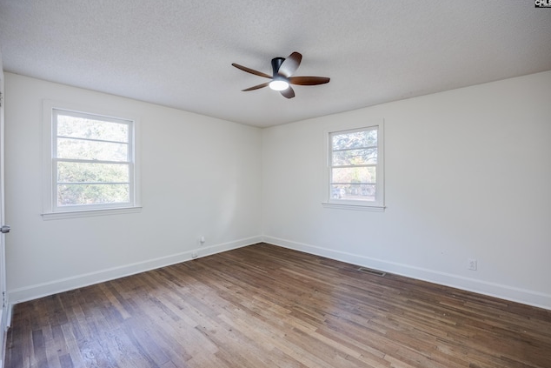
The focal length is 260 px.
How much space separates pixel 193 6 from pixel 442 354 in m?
3.17

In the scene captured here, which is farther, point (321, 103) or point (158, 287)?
point (321, 103)

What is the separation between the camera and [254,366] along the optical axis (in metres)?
1.88

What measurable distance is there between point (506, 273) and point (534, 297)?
0.31m

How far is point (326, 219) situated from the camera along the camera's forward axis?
453cm

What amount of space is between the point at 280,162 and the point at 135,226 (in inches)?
112

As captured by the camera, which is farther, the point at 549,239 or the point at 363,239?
the point at 363,239

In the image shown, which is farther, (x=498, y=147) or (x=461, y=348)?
(x=498, y=147)

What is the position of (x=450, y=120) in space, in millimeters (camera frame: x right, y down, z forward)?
(2233, -808, 3261)

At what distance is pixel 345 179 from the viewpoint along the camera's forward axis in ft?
14.3

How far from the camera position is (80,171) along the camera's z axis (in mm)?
3272

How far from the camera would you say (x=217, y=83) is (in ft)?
10.1

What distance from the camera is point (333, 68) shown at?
2.65 meters

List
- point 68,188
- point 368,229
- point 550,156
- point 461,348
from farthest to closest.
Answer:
point 368,229 > point 68,188 > point 550,156 > point 461,348

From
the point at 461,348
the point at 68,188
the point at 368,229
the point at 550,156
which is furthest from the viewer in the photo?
the point at 368,229

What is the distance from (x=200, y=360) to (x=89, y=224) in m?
2.42

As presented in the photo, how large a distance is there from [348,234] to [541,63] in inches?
118

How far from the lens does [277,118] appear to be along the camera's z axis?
186 inches

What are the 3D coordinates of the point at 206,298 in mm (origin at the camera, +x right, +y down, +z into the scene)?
(-794, 1320, 2935)

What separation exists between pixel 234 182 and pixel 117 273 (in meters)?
2.43

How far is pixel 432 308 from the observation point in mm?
2708

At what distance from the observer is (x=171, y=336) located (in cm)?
225

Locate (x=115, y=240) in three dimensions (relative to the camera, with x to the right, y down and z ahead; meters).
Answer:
(-2.21, 0.78, 3.52)
